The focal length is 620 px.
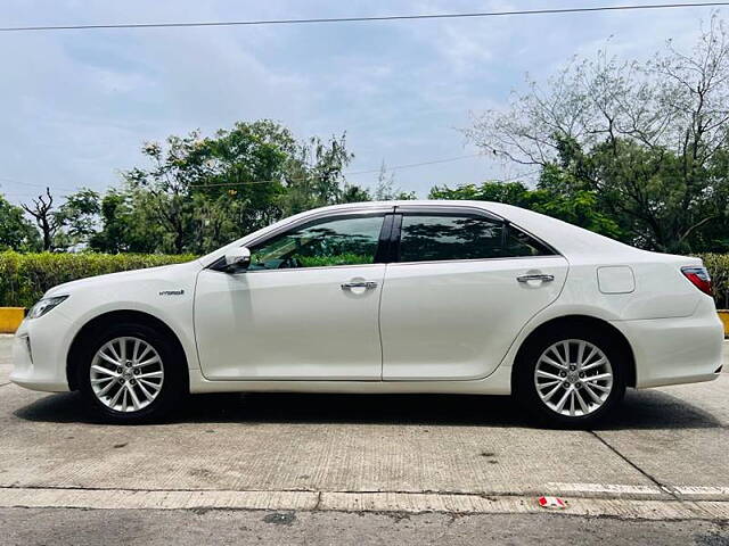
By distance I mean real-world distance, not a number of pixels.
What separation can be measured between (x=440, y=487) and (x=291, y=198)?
1269 inches

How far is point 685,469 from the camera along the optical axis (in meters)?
3.54

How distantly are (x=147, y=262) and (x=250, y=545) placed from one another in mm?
12347

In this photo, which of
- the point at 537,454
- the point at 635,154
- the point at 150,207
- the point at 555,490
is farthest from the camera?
the point at 150,207

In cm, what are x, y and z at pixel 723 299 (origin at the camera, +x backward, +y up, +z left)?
(-1253, -54, -729)

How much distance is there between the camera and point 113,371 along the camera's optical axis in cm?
438

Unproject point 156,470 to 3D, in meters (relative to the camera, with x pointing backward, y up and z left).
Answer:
(-3.47, -1.11, 1.17)

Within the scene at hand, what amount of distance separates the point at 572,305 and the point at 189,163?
40471 millimetres

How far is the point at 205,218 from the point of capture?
121 feet

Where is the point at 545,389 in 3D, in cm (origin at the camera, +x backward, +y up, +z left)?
(-424, -80, -124)

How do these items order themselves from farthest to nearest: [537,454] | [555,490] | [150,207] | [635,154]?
[150,207] > [635,154] > [537,454] > [555,490]

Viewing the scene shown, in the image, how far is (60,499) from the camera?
3068mm

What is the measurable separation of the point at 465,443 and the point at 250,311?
1.70m

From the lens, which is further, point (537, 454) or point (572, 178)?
point (572, 178)

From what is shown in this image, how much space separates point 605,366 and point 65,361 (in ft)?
12.4

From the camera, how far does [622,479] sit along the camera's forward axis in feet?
11.0

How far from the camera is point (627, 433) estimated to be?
424 centimetres

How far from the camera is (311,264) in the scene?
443cm

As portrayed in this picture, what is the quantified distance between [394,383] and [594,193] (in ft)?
72.8

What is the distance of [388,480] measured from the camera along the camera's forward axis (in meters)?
3.31

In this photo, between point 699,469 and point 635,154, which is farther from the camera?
point 635,154

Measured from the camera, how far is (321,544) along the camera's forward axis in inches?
103

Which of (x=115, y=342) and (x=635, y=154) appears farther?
(x=635, y=154)
